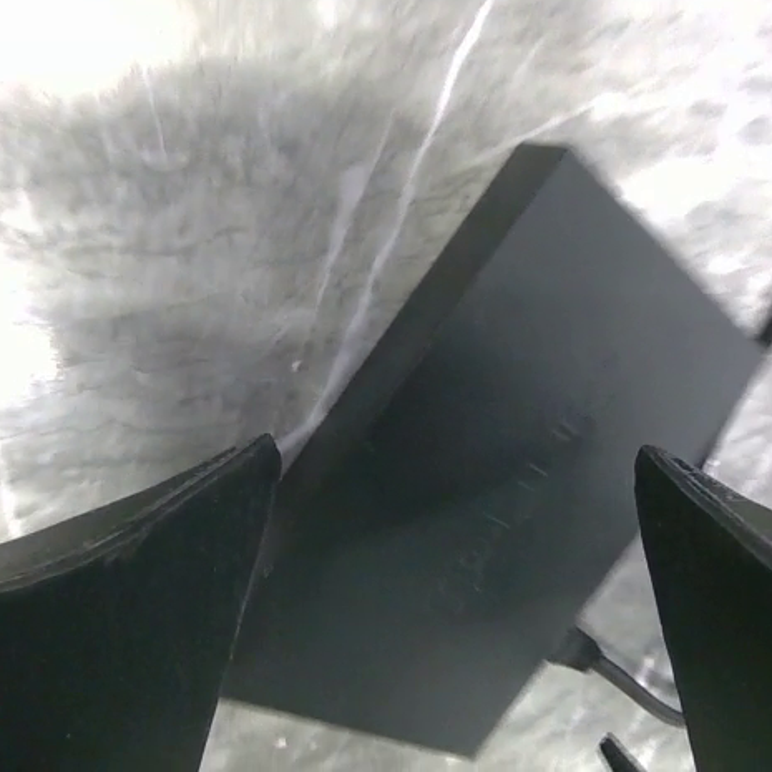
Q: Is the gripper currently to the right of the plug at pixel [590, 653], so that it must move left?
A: Nope
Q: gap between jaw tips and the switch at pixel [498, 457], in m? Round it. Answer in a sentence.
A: The switch at pixel [498, 457] sits 0.02 metres from the gripper's fingertips.
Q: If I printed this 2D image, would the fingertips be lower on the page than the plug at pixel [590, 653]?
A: Nope.
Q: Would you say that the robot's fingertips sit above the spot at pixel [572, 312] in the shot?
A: Nope.
